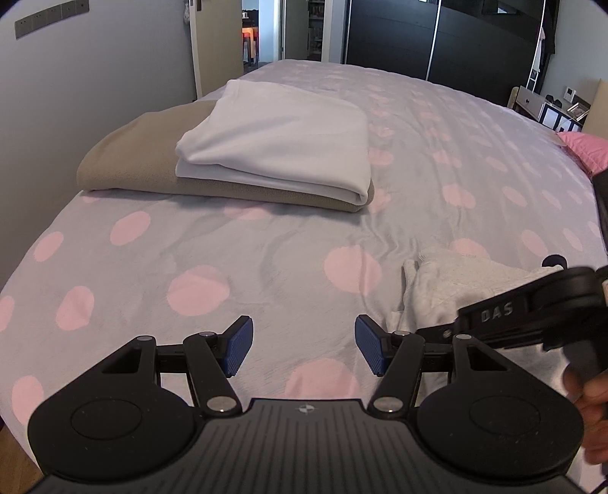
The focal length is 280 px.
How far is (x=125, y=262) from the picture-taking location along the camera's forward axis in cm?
32.5

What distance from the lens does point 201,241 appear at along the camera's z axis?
35.0 centimetres

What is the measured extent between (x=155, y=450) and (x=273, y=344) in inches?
9.00

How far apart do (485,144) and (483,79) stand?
1720mm

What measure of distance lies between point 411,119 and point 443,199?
38.6 cm

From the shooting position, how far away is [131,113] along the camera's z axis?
1.233m

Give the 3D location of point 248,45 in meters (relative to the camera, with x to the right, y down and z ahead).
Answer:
(-0.704, -2.617, 2.787)

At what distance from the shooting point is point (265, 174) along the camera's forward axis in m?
0.350

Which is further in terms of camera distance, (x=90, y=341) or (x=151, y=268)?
(x=151, y=268)

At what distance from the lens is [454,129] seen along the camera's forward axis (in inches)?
27.19

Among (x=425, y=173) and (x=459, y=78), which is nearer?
(x=425, y=173)

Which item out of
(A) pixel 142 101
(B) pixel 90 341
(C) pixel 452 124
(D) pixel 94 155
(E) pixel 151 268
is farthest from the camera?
(A) pixel 142 101

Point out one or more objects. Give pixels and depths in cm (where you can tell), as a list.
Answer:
- pink pillow (588, 148)
- dark wardrobe (436, 34): 151.1 cm
- wall (76, 95)
- folded beige cloth (129, 160): 40.0 cm
- folded white cloth (281, 140): 36.0 cm

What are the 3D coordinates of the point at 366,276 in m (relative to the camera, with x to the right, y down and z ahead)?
(0.071, 0.024, 0.324)

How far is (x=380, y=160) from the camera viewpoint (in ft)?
1.674

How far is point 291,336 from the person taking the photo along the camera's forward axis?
10.69 inches

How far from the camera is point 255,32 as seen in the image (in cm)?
266.5

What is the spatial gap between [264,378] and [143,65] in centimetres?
173.9
